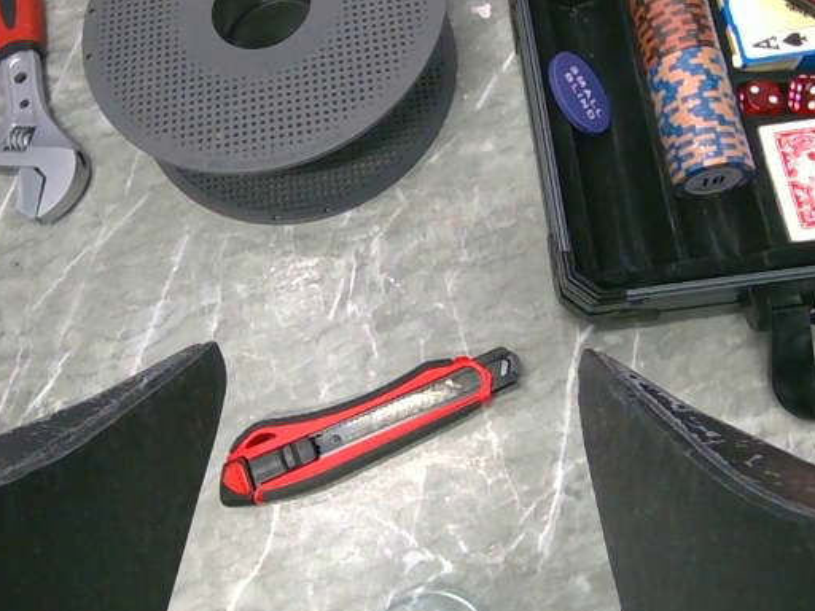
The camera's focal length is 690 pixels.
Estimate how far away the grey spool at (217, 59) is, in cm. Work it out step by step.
Actual size ~ 20.5 cm
Edge pixels: (85, 59), (454, 59)
Size in the image = 454 - 85 = 369 px
Distance = focal length * actual size / size in the image = 690 * 20.5 / 369 = 38.3 cm
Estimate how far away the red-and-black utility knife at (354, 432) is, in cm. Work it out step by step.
Actual size ~ 15.5 cm
Edge pixels: (222, 479), (518, 374)
Size in the image = sqrt((518 - 222)**2 + (479 - 374)**2) = 314 px
Distance = focal length * actual size / size in the image = 690 * 15.5 / 314 = 34.1 cm
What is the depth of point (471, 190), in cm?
38.8
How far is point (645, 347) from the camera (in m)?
0.350
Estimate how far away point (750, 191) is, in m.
0.346
